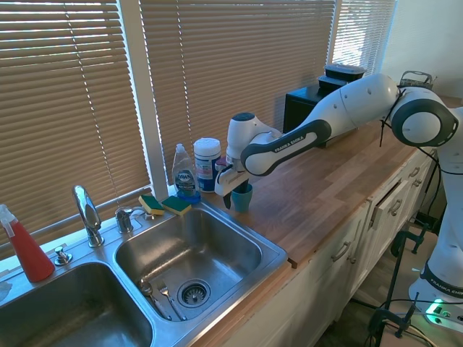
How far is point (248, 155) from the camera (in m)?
0.798
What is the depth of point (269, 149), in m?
0.773
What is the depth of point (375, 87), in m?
0.665
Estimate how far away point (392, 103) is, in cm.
67.3
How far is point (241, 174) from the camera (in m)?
0.992
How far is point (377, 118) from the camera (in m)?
0.713
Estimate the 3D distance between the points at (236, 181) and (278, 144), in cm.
27.2
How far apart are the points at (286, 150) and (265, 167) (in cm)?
7.6
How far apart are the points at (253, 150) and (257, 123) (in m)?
0.114
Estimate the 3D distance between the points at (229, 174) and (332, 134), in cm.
34.3
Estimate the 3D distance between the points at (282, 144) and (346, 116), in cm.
16.8
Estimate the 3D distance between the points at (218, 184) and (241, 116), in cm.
22.9
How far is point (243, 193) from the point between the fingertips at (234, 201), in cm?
4.4
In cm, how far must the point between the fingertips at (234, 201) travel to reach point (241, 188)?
5.4
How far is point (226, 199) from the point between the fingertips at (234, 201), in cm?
7.1
